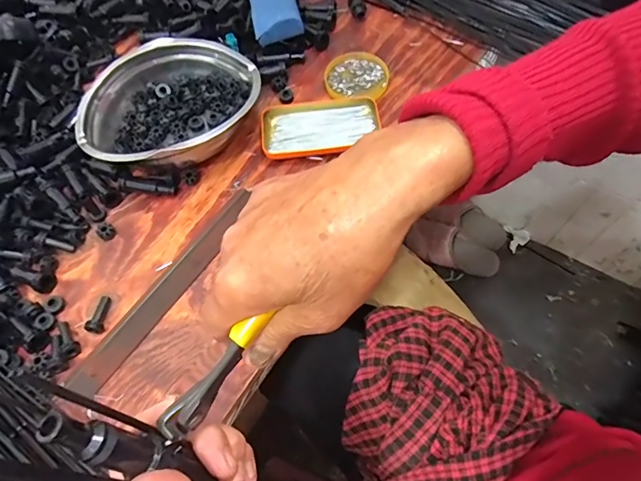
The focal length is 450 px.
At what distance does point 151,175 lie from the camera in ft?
1.798

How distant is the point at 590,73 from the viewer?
19.7 centimetres

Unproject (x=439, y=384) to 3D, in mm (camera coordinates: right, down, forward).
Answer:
(132, 160, 499)

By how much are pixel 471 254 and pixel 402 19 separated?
769mm

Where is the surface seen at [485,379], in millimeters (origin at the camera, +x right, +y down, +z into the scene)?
(191, 161, 519)

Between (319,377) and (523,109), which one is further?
(319,377)

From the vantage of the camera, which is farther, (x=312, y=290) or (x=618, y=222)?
(x=618, y=222)

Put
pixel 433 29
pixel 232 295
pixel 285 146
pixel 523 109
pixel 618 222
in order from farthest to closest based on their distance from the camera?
pixel 618 222 > pixel 433 29 > pixel 285 146 > pixel 232 295 > pixel 523 109

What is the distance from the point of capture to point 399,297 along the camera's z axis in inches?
41.51

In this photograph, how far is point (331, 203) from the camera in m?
0.188

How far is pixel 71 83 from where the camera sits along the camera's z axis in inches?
24.59

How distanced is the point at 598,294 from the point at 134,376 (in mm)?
1250

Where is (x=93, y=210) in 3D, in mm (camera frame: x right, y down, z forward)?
(-267, -35, 528)

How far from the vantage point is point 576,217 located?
118.4 centimetres

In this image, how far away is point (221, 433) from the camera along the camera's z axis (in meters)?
0.267

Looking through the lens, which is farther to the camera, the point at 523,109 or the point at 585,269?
the point at 585,269

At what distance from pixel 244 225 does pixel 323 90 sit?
0.440 m

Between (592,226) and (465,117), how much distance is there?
1.187 metres

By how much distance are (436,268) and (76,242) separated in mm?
1012

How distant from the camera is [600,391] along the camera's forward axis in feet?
3.709

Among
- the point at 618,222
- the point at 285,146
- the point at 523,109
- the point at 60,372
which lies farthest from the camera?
the point at 618,222

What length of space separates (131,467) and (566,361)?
1221 mm

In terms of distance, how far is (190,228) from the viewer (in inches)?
20.38
